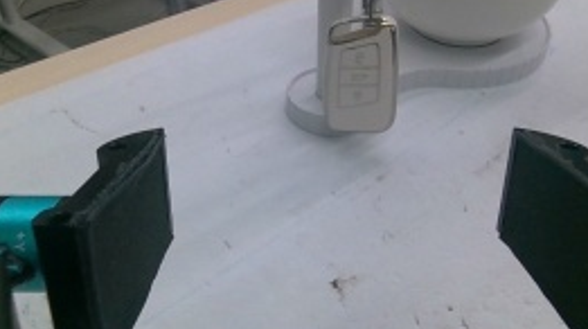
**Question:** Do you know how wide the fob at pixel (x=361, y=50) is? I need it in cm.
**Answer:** Roughly 3.9 centimeters.

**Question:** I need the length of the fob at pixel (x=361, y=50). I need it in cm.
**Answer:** Roughly 6.4 centimeters.

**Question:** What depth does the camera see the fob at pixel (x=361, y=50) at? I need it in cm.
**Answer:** Roughly 25.7 centimeters.

